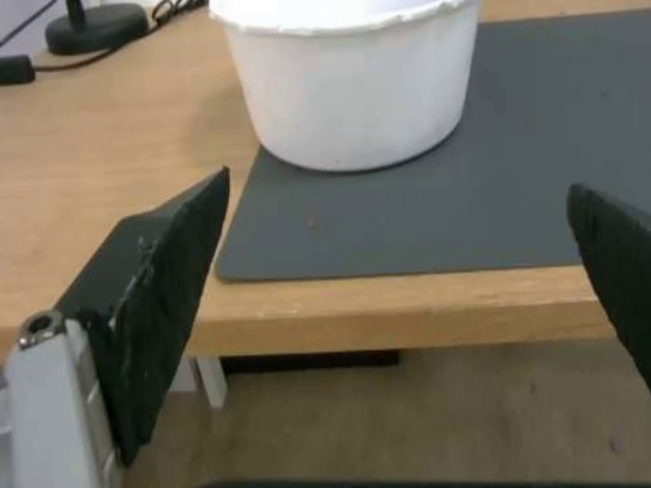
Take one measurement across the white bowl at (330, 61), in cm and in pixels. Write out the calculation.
True size ≈ 18.1 cm
Endpoints: (237, 68), (471, 51)
Size in the image = √((471 - 237)² + (68 - 51)²) = 235 px
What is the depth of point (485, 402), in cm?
110.3
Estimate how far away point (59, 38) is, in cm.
64.9
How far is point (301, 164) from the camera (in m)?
0.349
